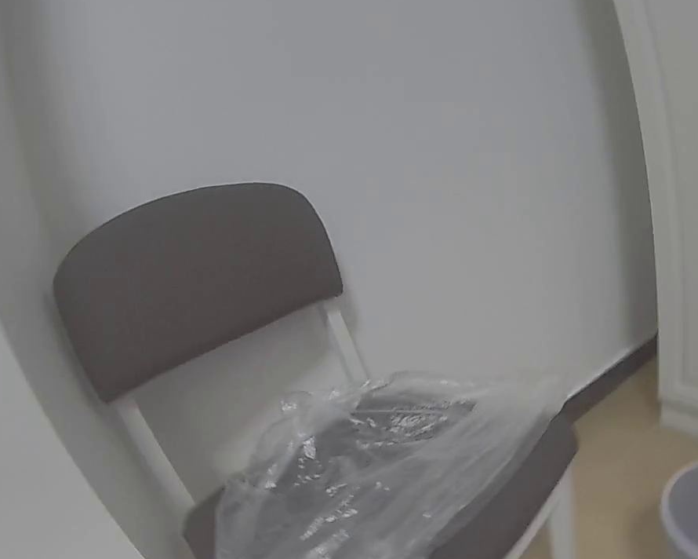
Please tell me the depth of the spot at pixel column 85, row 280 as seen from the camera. approx. 45 cm
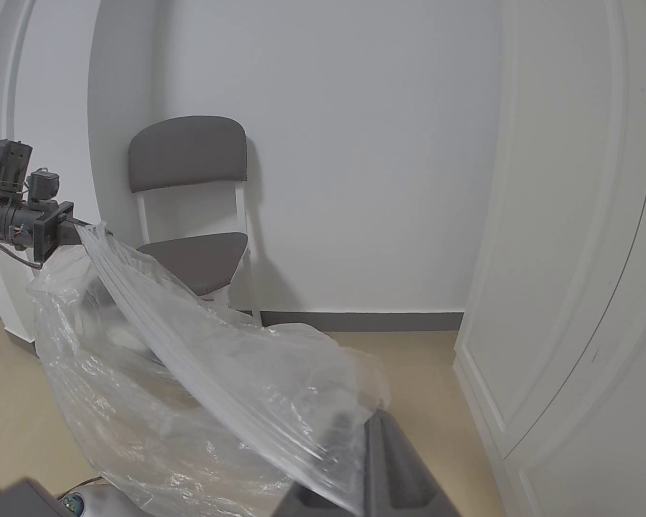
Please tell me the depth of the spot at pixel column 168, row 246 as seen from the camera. approx. 68 cm
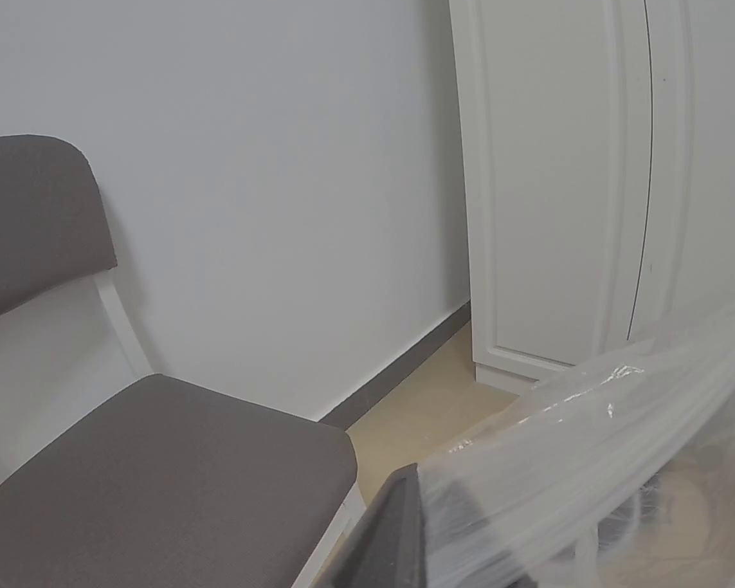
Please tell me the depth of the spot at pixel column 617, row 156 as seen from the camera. approx. 47 cm
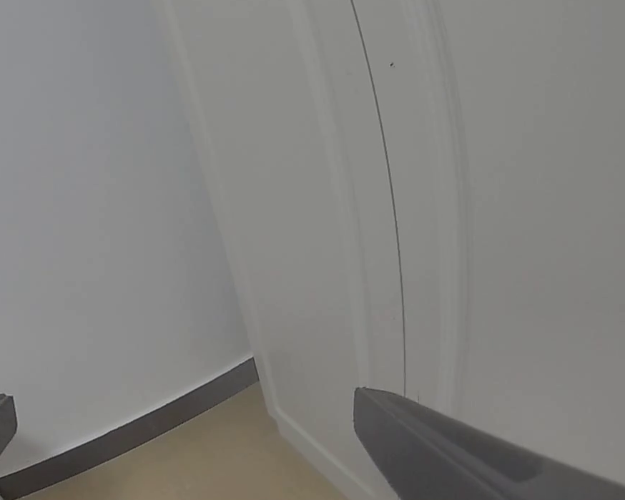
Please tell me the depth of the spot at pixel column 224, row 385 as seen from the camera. approx. 102 cm
